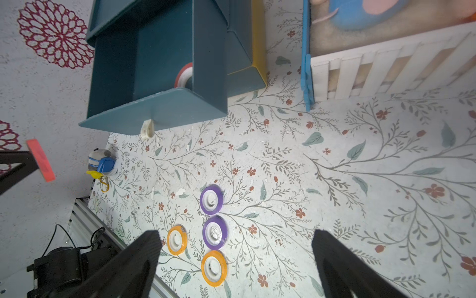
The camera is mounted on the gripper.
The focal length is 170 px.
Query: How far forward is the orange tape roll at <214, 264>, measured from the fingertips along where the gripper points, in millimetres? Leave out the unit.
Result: 132
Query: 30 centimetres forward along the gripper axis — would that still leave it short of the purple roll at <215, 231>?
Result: No
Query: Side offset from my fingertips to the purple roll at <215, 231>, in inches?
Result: left by 1.7
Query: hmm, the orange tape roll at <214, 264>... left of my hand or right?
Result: left
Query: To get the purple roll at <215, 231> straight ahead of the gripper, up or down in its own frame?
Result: down
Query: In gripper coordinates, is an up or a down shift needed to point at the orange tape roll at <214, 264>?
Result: down
